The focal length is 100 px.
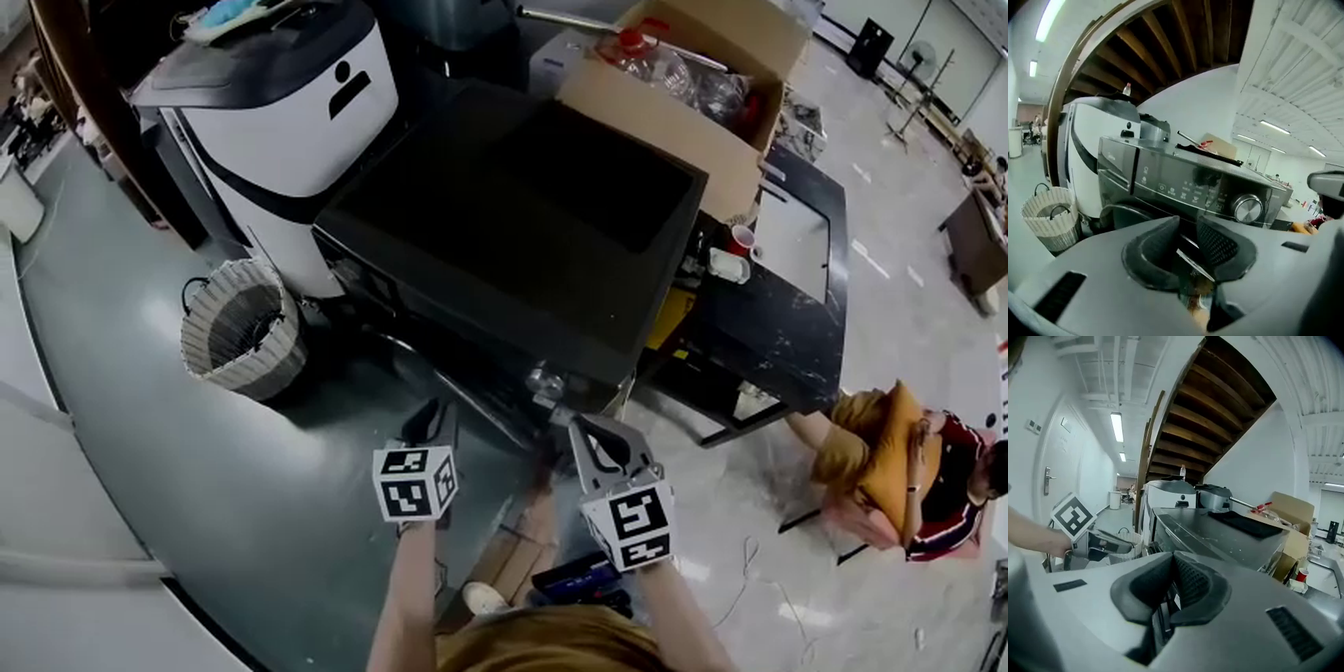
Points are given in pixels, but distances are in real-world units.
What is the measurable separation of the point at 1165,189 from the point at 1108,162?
211mm

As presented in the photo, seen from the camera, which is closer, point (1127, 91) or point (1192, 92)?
point (1127, 91)

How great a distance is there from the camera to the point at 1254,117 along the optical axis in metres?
2.713

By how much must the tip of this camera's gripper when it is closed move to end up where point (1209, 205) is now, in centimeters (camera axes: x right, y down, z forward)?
(5.1, 2.8, 9.2)

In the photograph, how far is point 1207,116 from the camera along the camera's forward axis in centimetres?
141.4

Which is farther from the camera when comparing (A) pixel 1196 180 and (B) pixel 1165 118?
(B) pixel 1165 118

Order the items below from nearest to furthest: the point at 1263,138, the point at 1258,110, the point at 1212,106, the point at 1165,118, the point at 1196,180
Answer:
the point at 1196,180 → the point at 1212,106 → the point at 1165,118 → the point at 1258,110 → the point at 1263,138

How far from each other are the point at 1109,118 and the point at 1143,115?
2.283 ft

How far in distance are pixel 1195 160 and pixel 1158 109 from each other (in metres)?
1.751

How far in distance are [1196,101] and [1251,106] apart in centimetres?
217.0

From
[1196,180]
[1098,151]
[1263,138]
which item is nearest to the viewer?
[1196,180]

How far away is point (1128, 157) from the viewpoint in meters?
0.249

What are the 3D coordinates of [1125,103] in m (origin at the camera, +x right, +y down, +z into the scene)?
(-0.363, -0.445, 0.591)

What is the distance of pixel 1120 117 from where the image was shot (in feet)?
1.924

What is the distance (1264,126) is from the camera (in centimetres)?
286.6

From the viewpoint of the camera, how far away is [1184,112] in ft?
4.867

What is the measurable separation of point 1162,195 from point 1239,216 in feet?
0.591

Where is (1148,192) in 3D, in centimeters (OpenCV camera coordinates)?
(-7.1, 6.2, 24.7)

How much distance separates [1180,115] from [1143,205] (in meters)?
1.580

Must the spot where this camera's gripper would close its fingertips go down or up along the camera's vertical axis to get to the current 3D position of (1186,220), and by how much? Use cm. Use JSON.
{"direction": "down", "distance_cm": 7.4}

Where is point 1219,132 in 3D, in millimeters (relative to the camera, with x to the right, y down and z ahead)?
(704, -581, 1470)

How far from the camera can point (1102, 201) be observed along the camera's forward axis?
37.2 cm

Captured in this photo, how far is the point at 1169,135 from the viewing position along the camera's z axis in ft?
4.728

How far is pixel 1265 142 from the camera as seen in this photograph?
410.3 centimetres

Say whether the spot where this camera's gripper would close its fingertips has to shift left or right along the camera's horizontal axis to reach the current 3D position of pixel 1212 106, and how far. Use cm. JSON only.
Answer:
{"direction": "right", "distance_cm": 53.6}

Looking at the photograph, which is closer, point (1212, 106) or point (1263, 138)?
point (1212, 106)

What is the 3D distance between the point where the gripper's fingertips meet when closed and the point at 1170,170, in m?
0.125
